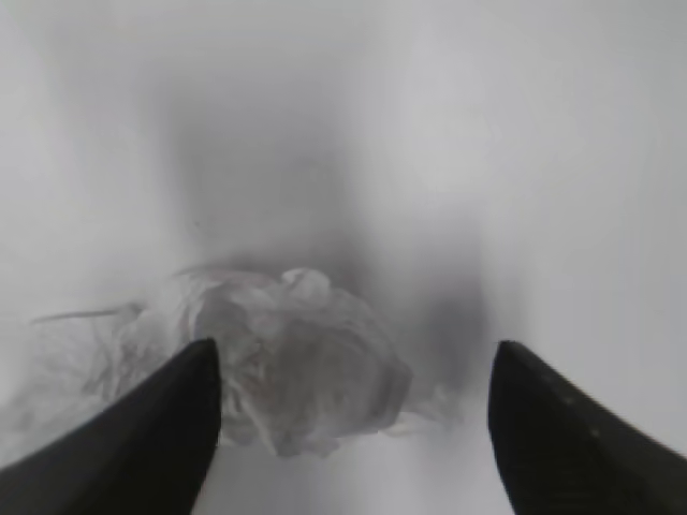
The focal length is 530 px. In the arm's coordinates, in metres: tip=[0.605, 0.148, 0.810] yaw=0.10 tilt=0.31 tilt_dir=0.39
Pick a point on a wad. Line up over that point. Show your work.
Wad: pixel (291, 366)
Spot straight below the gripper: (323, 329)
Offset right in the image ≈ -0.009 m
Offset up in the image ≈ -0.010 m
Image right, in the arm's axes = (cos(yaw), sin(yaw)) = (cos(0.10), sin(0.10)) = (0.995, 0.100)
Image up, in the arm's axes = (-sin(yaw), cos(yaw)) = (-0.100, 0.995)
Move = offset right · image right + offset up · image up = -0.009 · (0.995, 0.100) + (-0.010) · (-0.100, 0.995) = (-0.008, -0.011) m
New position = tip + move = (0.605, 0.148) + (-0.008, -0.011) = (0.597, 0.137) m
Length of the move = √((-0.008)² + (-0.011)²) = 0.014 m
Already lined up (within 0.02 m)? 0.014 < 0.02, so yes
